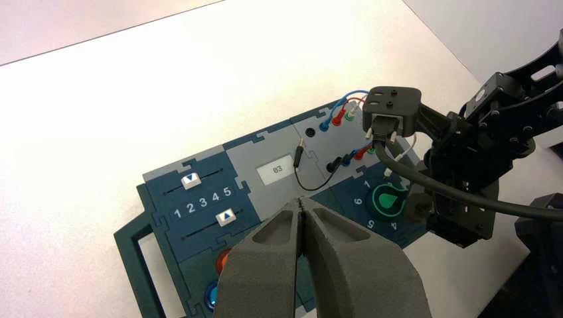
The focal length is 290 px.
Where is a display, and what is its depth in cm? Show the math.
Position in the image: (275, 169)
Edges: (260, 177), (292, 163)
Span in the image = √((292 - 260)² + (177 - 163)²) = 35 px
Real span ≈ 4.6 cm
Depth = focal length · real span / span in the image = 290 · 4.6 / 35 = 38.1 cm
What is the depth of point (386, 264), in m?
0.074
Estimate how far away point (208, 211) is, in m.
0.331
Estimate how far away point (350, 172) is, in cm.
38.5
